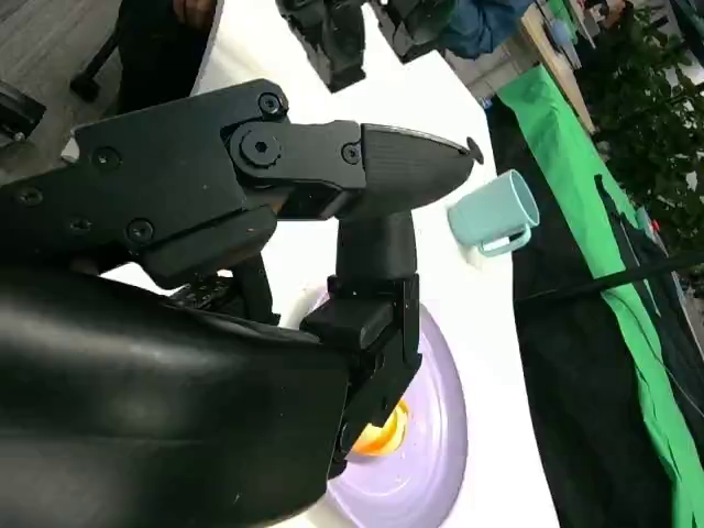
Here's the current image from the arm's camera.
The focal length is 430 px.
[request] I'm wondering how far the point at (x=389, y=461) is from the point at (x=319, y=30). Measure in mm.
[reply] 274 mm
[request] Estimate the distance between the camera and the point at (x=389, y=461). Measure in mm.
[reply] 294 mm
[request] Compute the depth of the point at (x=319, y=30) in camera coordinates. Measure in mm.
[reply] 236 mm
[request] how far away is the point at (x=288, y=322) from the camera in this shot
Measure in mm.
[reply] 282 mm
